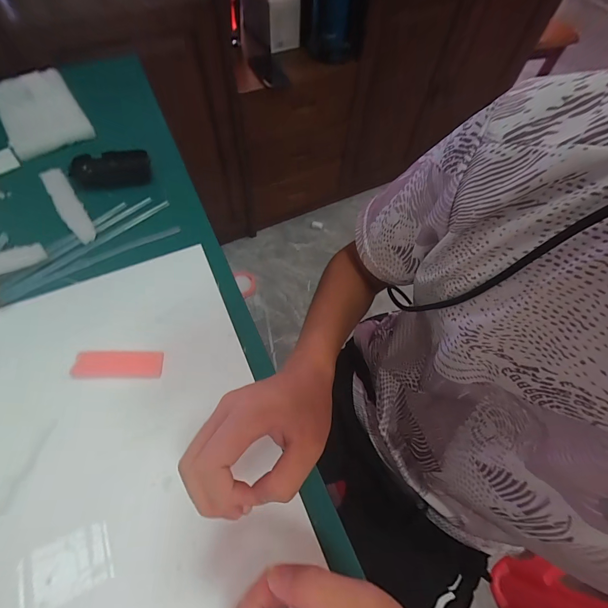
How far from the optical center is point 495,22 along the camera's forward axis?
107.6cm

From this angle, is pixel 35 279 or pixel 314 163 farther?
pixel 314 163

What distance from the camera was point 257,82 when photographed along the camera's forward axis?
0.93m

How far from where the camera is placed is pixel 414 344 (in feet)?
1.32

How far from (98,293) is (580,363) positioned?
0.46 meters

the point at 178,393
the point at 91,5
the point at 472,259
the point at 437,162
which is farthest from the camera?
the point at 91,5

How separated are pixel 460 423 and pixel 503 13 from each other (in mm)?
1379

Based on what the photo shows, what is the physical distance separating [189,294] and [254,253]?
970 mm

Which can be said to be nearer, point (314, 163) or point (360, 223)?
point (360, 223)

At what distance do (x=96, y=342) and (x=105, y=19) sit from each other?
834 millimetres

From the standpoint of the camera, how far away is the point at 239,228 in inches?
54.14

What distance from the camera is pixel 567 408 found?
0.20m

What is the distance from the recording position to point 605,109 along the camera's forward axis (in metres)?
0.17

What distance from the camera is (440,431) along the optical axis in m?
0.35

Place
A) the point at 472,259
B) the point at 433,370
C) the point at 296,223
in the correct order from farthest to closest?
1. the point at 296,223
2. the point at 433,370
3. the point at 472,259

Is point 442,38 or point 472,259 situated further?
point 442,38

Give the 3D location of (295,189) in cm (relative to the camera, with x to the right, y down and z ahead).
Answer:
(-3.4, -47.2, 132.8)

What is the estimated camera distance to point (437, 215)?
243mm

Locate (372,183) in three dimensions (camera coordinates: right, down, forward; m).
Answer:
(0.329, -0.580, 1.546)

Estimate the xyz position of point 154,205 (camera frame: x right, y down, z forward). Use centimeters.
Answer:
(-21.7, -14.4, 46.7)

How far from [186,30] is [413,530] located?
1.02 metres

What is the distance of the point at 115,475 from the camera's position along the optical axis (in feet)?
1.01

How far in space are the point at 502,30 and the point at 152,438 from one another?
1.57m
